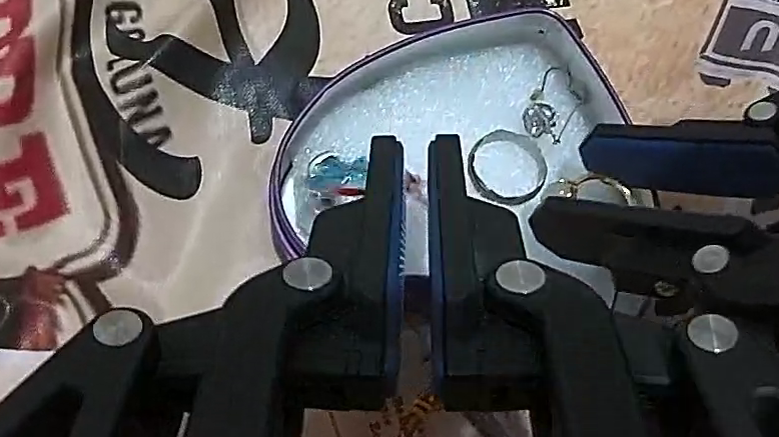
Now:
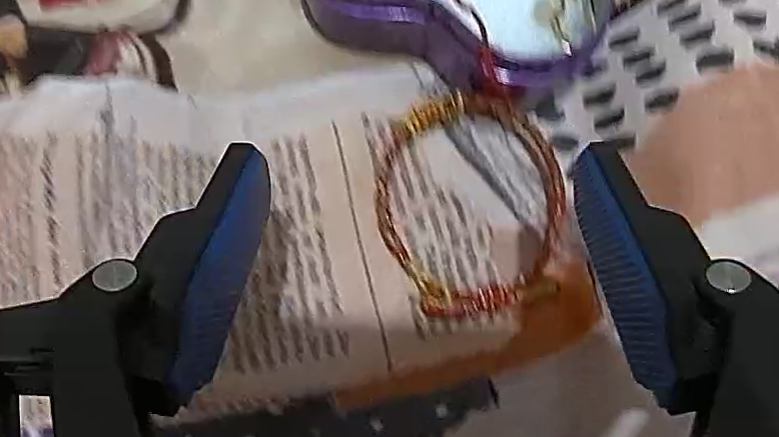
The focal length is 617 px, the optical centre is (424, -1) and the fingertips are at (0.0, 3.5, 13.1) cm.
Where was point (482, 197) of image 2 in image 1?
out of view
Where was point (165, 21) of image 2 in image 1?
[106, 261]
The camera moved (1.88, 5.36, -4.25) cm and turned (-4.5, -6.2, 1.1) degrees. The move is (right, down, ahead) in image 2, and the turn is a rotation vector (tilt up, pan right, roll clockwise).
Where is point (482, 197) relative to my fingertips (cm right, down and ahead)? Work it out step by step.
Match in image 1: out of view, so can't triangulate
Estimated depth ≈ 16.9 cm
Right of the camera ≈ 1.7 cm
Down from the camera ≈ 5.7 cm
From the fingertips = (right, down, depth) − fingertips = (1.7, 5.7, 16.9) − (0.0, 3.5, 13.1) = (1.7, 2.2, 3.8) cm
Between the fingers? no
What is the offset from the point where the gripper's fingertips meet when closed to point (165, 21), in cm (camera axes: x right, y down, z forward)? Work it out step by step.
Match in image 1: (106, 261)
Lens distortion: too large to triangulate
Estimated depth ≈ 19.7 cm
Right of the camera ≈ -8.8 cm
Down from the camera ≈ 0.7 cm
From the fingertips = (right, down, depth) − fingertips = (-8.8, 0.7, 19.7) − (0.0, 3.5, 13.1) = (-8.8, -2.8, 6.6) cm
Between the fingers? no
